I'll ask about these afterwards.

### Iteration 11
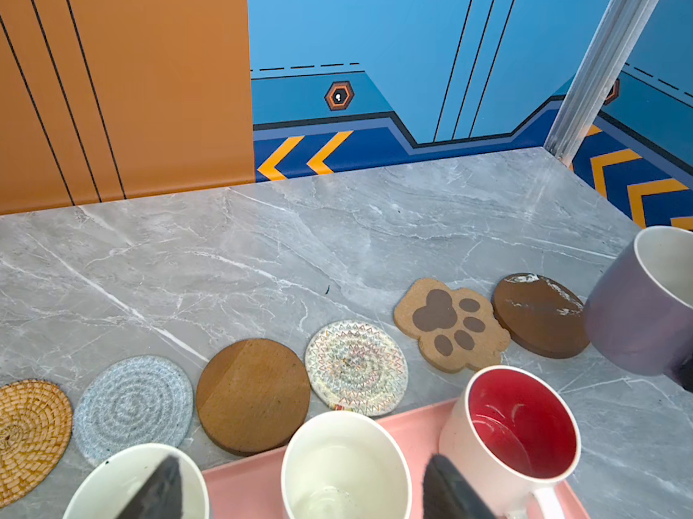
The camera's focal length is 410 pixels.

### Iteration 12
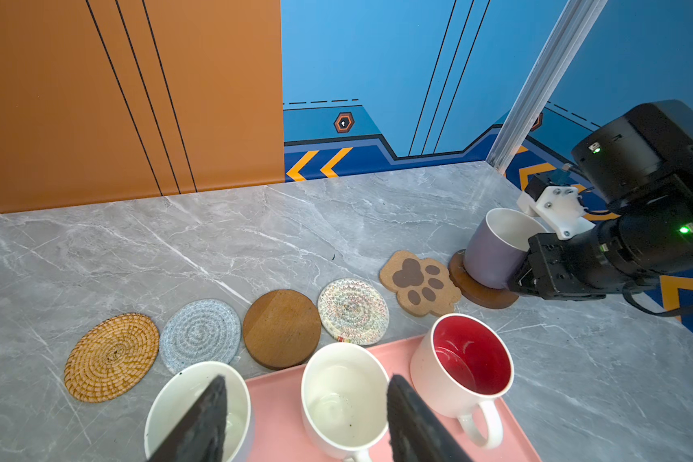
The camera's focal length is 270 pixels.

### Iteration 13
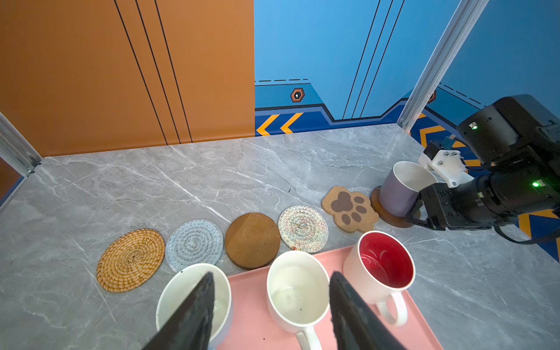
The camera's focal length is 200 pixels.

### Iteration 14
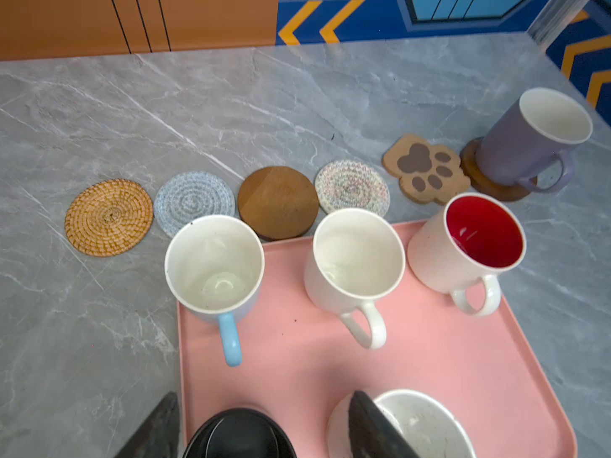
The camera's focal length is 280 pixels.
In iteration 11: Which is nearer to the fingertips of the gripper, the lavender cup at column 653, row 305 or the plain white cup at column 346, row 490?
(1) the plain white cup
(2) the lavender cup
1

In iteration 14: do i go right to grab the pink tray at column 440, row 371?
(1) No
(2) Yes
2

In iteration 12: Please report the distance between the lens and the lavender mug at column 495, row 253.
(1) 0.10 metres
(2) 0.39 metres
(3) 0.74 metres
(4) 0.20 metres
2

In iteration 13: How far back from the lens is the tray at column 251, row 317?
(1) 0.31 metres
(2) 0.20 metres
1

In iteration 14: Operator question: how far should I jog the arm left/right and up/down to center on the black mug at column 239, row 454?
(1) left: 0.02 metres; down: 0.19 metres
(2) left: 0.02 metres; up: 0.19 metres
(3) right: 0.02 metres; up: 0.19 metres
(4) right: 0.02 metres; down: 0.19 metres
1

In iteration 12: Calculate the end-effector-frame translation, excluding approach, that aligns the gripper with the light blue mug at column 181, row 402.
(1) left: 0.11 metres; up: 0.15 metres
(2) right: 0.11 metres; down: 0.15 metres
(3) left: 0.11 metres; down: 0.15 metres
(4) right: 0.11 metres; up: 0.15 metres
3

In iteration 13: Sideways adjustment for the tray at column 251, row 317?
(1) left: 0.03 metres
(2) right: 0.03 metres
1

